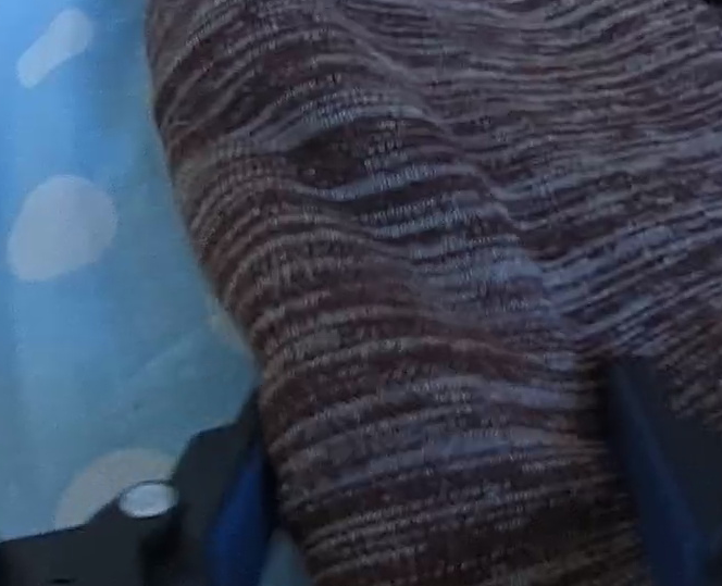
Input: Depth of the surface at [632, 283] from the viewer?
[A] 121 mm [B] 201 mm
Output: A
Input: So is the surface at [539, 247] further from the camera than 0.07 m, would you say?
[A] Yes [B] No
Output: A
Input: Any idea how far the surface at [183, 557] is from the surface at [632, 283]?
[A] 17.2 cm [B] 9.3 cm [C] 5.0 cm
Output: B
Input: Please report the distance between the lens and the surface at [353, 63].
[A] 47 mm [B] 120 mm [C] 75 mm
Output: B
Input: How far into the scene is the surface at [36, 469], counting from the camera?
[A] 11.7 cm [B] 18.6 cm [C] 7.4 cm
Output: A
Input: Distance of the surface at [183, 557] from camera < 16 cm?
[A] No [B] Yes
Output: B
